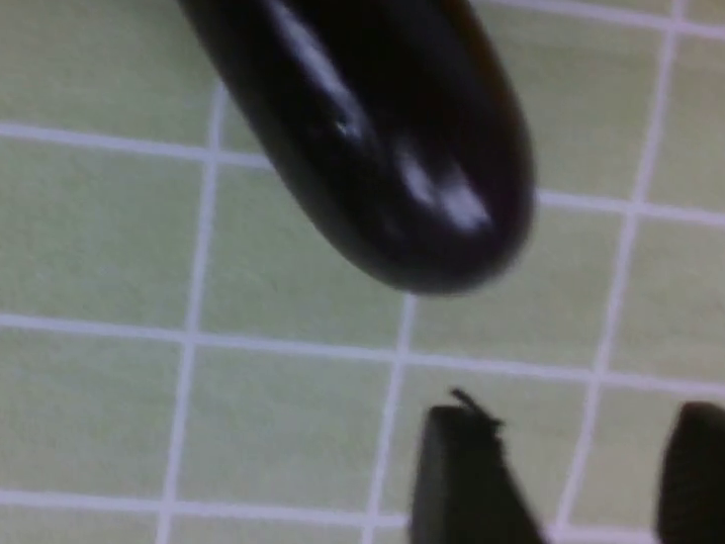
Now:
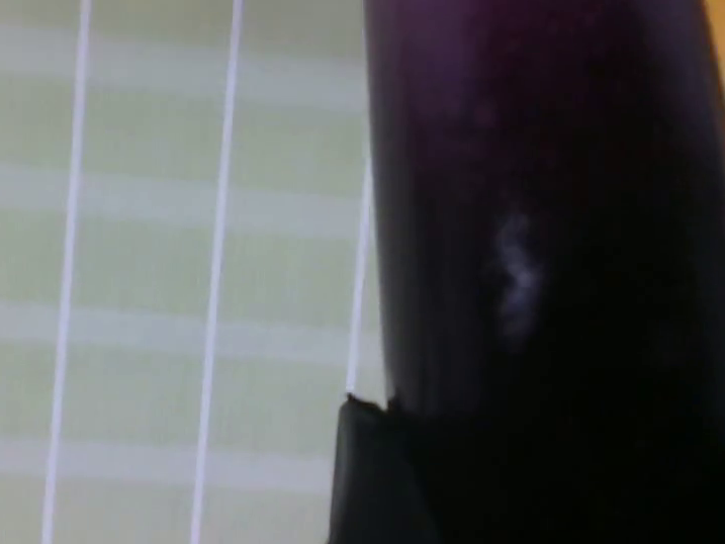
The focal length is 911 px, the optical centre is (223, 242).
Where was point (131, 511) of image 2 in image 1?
out of view
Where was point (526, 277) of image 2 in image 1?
moved
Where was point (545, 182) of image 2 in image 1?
moved
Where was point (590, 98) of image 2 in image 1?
moved
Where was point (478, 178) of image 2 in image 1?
moved
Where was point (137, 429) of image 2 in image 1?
out of view
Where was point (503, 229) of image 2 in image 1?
moved
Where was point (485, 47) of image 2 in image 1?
moved
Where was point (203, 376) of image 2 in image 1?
out of view
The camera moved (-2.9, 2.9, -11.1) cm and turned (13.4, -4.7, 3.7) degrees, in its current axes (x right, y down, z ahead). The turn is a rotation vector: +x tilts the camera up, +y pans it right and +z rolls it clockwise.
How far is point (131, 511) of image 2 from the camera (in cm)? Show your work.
Same point in image 1: out of view, so can't triangulate
Depth ≈ 29.0 cm
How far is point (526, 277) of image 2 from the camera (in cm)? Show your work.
Same point in image 1: it moved, so can't triangulate
Depth ≈ 9.8 cm
